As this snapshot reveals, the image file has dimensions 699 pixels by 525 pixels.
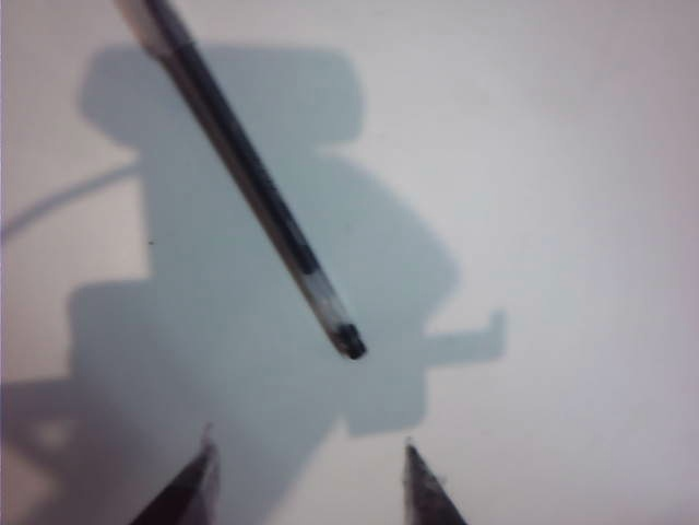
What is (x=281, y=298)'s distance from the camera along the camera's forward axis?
0.17 m

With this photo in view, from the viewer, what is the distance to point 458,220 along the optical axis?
18.8 cm

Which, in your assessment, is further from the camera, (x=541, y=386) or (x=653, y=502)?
(x=653, y=502)

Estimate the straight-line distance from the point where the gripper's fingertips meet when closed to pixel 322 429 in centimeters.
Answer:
9.4

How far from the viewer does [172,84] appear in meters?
0.16

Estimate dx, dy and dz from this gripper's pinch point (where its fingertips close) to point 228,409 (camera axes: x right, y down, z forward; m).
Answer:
(-0.036, 0.015, 0.080)

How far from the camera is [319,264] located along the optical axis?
176 mm

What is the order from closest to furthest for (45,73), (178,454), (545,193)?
(45,73), (178,454), (545,193)

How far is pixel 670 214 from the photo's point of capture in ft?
0.70

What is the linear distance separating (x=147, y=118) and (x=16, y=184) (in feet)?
0.14

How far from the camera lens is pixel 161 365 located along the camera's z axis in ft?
0.55

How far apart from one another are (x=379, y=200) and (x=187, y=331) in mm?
80

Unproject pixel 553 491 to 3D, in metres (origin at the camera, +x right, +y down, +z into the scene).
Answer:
(0.087, 0.101, 0.220)

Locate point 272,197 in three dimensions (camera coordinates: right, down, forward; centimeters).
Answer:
(-2.8, -2.1, 16.6)

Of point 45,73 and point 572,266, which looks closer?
point 45,73

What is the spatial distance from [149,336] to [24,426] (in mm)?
47

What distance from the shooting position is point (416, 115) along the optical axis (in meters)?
0.18

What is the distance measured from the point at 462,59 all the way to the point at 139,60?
0.357 feet

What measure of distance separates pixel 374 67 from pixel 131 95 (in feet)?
0.26

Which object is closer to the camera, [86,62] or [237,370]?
[86,62]

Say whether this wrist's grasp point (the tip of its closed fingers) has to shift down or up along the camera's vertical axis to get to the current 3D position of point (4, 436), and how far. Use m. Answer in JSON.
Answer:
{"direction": "down", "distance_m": 0.019}

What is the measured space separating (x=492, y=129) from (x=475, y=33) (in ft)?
0.11

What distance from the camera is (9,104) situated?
0.14 m

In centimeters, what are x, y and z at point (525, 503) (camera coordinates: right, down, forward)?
(7.4, 10.5, 21.7)

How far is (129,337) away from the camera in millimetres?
163

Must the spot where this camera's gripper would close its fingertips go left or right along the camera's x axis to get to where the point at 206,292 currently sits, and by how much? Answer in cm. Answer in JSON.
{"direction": "left", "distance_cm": 4.1}

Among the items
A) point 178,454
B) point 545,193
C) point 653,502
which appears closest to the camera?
point 178,454
